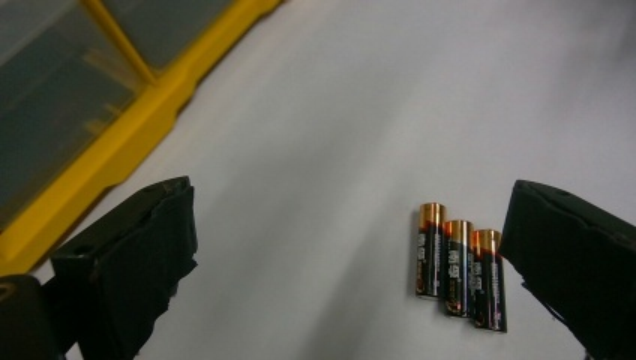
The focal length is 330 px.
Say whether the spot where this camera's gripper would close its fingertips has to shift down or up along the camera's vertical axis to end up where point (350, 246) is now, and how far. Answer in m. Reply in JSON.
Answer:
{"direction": "down", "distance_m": 0.029}

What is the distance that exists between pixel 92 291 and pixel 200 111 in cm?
18.4

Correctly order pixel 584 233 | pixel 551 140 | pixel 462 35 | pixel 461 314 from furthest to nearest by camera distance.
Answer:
pixel 462 35
pixel 551 140
pixel 461 314
pixel 584 233

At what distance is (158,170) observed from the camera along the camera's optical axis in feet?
0.67

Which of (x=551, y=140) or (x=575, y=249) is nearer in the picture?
(x=575, y=249)

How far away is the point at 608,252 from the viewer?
0.207 feet

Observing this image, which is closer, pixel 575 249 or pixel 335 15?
pixel 575 249

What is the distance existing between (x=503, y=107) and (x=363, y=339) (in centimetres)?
17.1

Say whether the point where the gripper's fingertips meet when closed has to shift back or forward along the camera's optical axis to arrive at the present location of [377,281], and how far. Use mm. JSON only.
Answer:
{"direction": "forward", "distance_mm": 58}

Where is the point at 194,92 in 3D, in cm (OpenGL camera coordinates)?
(-8.8, 6.3, -23.0)

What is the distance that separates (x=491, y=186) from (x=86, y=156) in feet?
0.77

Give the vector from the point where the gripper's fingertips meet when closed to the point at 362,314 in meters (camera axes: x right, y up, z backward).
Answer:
(0.013, -0.061, -0.052)

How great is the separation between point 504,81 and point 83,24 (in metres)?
0.25

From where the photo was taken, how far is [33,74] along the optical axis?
14.4 centimetres

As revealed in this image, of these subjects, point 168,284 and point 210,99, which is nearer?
point 168,284

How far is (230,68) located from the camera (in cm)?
23.8

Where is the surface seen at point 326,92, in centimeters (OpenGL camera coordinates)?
(0.6, 6.1, -22.6)

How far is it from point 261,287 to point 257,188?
0.06 metres

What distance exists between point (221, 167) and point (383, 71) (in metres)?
0.13

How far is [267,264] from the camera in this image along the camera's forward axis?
0.18m

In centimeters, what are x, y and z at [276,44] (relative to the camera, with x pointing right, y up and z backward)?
(-3.1, 10.3, -24.7)

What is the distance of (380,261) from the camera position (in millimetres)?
176

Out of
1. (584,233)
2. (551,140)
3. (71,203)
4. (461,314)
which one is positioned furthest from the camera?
(551,140)

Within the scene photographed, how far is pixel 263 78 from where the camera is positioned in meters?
0.23

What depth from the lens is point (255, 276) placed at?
0.576ft

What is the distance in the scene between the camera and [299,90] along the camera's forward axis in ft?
0.74

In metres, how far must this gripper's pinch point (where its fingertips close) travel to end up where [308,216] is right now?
0.08
